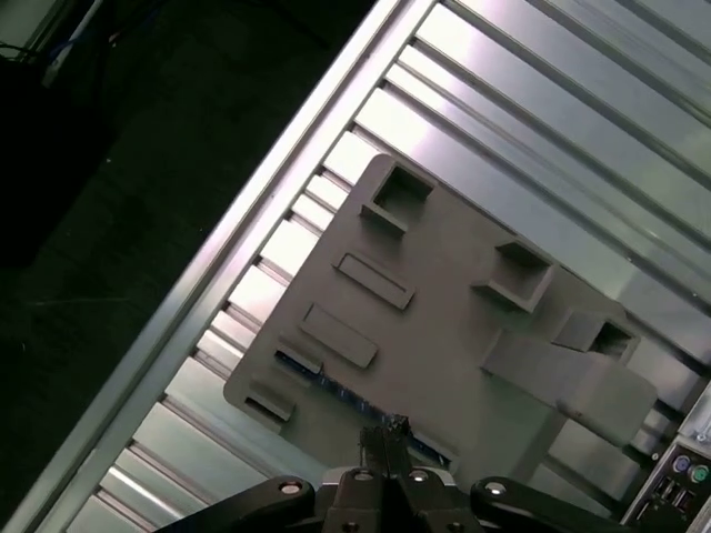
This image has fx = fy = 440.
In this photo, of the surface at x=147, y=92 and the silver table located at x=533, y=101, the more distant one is the surface at x=147, y=92.
